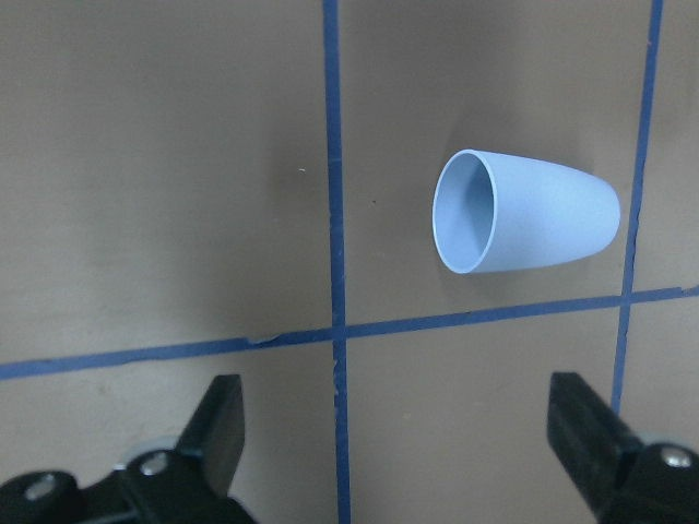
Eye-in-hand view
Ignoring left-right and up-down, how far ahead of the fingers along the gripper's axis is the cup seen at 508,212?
Approx. 0.15 meters
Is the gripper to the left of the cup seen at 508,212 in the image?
Yes
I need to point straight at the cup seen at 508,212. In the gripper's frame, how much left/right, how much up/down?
Right: 0.07 meters; up: 0.04 meters
